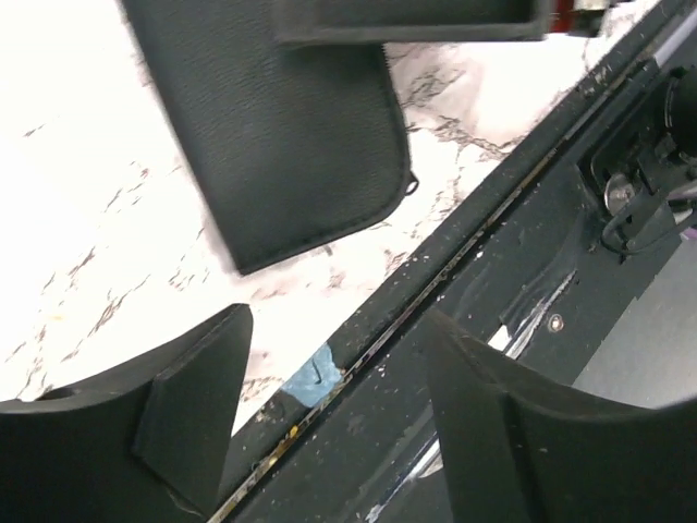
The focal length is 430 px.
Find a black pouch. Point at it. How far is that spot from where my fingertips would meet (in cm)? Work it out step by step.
Where the fingertips would meet: at (333, 320), depth ≈ 14.9 cm
Black pouch: at (291, 135), depth ≈ 17.5 cm
Ahead = object depth - fingertip depth = 17.5 - 14.9 = 2.6 cm
Right of the fingertips ≈ -1.8 cm
Down from the fingertips ≈ -7.3 cm
Total distance = √(ahead² + right² + down²) = √(2.6² + (-1.8)² + (-7.3)²) = 8.0 cm
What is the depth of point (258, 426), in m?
0.213
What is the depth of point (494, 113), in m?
0.247
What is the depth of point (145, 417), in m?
0.076
